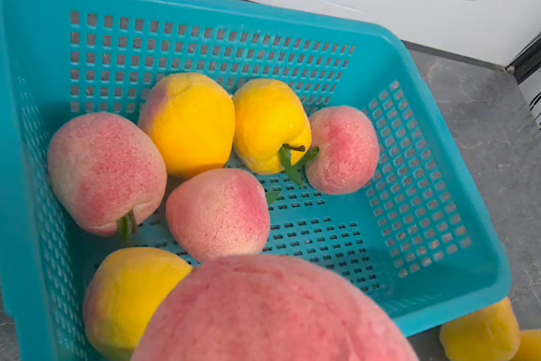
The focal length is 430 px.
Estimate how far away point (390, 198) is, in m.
0.427
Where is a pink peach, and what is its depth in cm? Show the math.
Location: (103, 158)
Endpoints: (61, 203), (150, 140)
Size in pixels = sqrt((150 - 61)^2 + (203 - 140)^2) = 109 px
True size ≈ 6.6 cm
Distance = focal length * true size / size in pixels = 430 * 6.6 / 109 = 26.0 cm
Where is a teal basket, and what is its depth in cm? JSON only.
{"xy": [82, 42], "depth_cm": 29.4}
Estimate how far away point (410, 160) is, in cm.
41.0
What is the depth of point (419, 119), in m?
0.402
